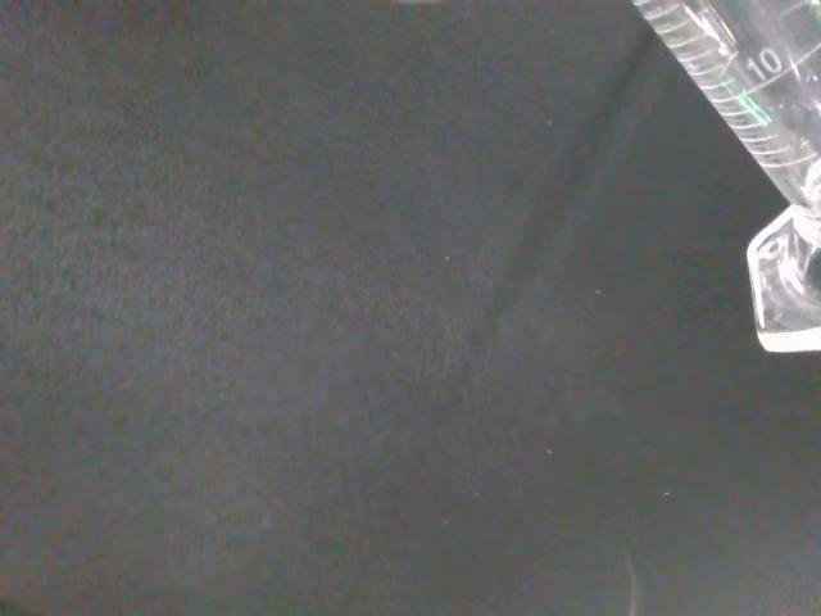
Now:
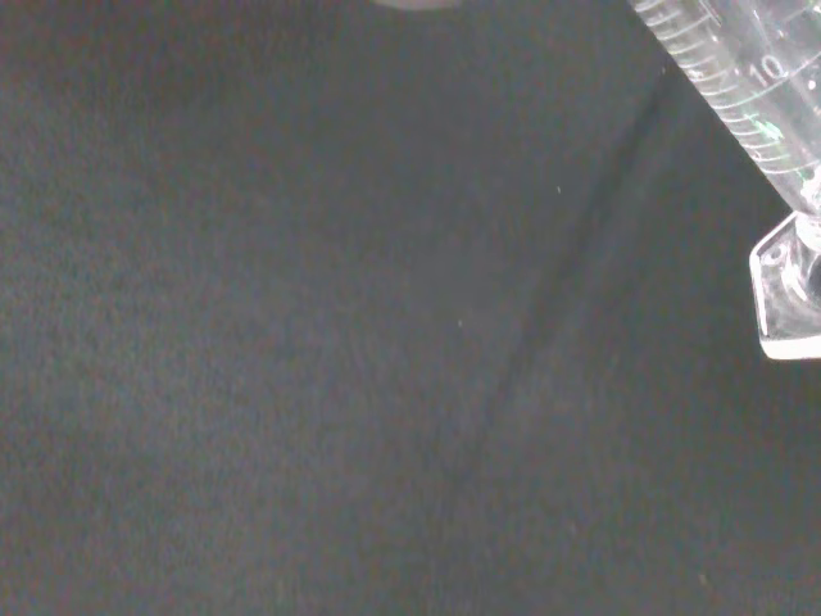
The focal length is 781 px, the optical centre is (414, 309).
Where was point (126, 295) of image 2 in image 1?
[104, 232]
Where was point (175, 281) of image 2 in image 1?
[155, 217]
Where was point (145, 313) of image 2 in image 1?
[125, 250]
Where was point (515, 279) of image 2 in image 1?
[502, 214]
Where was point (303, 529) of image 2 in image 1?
[288, 458]
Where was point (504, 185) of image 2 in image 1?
[496, 117]
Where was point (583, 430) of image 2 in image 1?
[560, 360]
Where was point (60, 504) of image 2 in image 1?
[44, 441]
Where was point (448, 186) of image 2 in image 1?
[439, 118]
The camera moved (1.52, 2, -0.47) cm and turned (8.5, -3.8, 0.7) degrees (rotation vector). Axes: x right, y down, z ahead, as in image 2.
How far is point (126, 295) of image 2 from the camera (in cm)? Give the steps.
In image 1: (104, 232)
Lens distortion: small
With the camera's turn undone = (104, 232) rotated by (-8.5, 3.8, -0.7) degrees = (163, 352)
Parallax in y = 352 - 295 = 57 px
Pixels from centre = 352 - 309 = 43 px
Depth = (focal length * move down - pixels from centre * move ahead) / parallax = (781 * 2 - 43 * (-0.47)) / 57 = (1562 - (-20.21)) / 57 = 1582.21 / 57 = 27.8 cm
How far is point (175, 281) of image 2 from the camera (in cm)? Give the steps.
In image 1: (155, 217)
Lens distortion: small
With the camera's turn undone = (155, 217) rotated by (-8.5, 3.8, -0.7) degrees = (212, 337)
Parallax in y = 337 - 281 = 56 px
Pixels from centre = 337 - 309 = 28 px
Depth = (focal length * move down - pixels from centre * move ahead) / parallax = (781 * 2 - 28 * (-0.47)) / 56 = (1562 - (-13.16)) / 56 = 1575.16 / 56 = 28.1 cm
